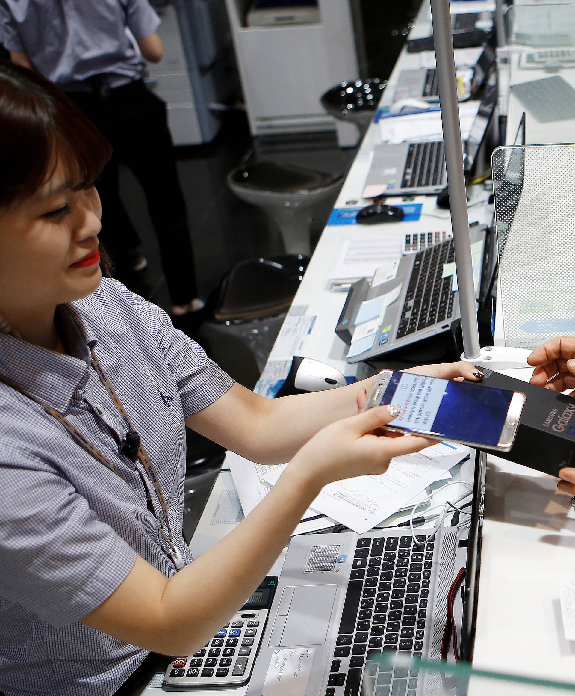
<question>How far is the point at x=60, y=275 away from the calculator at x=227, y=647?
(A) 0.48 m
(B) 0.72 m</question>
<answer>A</answer>
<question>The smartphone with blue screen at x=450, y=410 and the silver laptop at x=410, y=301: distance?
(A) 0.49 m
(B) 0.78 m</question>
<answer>A</answer>
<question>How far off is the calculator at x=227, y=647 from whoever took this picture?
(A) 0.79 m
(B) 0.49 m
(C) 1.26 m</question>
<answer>C</answer>
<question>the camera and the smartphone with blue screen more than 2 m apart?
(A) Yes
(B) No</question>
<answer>B</answer>
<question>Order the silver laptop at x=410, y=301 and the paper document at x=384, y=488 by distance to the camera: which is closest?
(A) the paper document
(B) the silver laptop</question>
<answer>A</answer>
